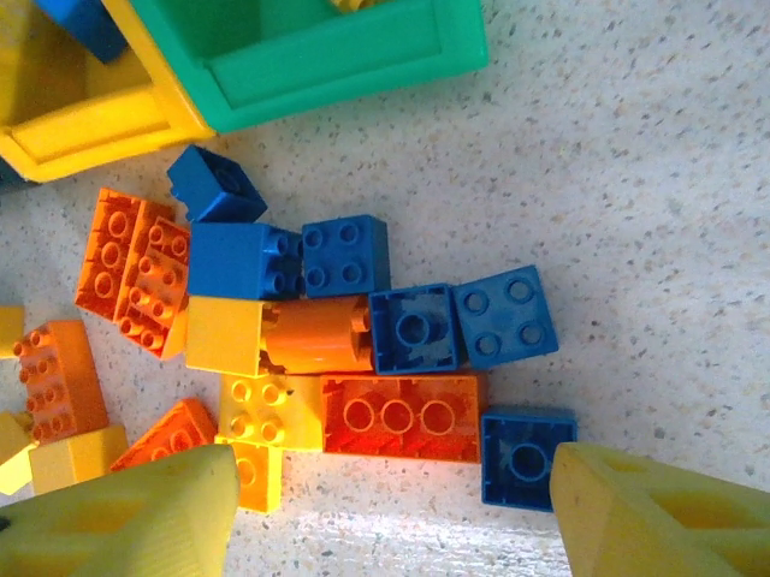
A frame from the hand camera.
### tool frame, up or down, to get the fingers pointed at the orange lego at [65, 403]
down

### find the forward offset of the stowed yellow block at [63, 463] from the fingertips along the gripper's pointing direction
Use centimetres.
10.1

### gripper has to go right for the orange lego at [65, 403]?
nope

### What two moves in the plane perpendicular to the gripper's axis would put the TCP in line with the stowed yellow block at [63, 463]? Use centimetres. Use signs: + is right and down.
-16.2, 10.6

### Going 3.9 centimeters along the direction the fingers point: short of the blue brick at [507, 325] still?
yep

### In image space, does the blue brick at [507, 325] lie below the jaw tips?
nope

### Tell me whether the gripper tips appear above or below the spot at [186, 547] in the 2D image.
above

